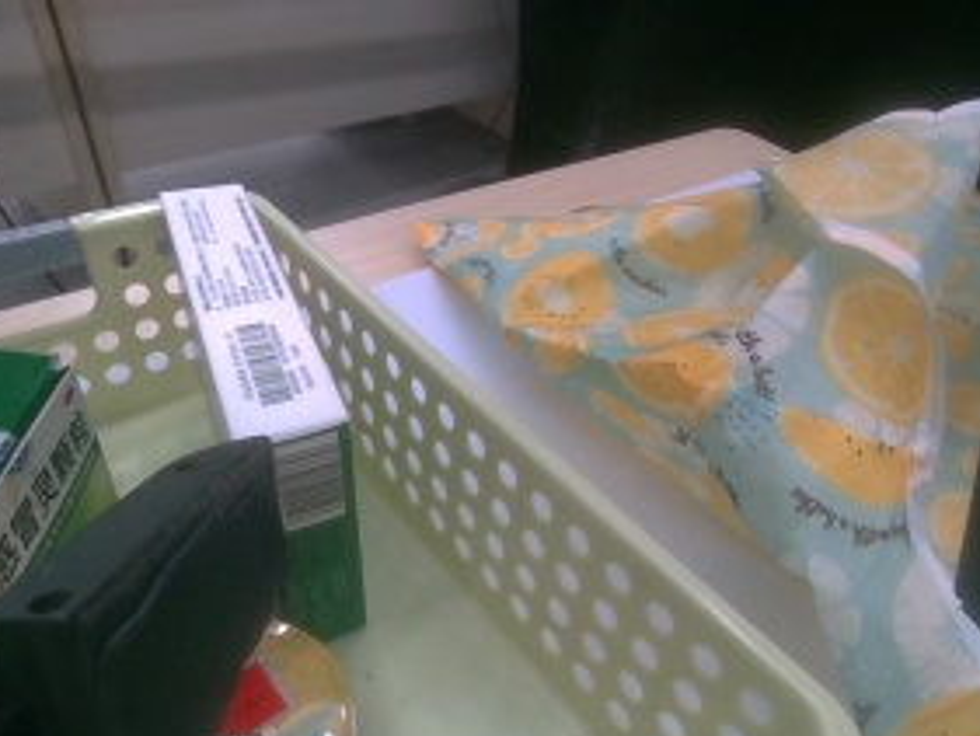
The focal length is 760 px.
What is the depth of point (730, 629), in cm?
17.2
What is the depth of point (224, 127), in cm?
145.4
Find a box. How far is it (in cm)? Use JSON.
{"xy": [273, 385], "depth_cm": 19.6}
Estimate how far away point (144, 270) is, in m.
0.284
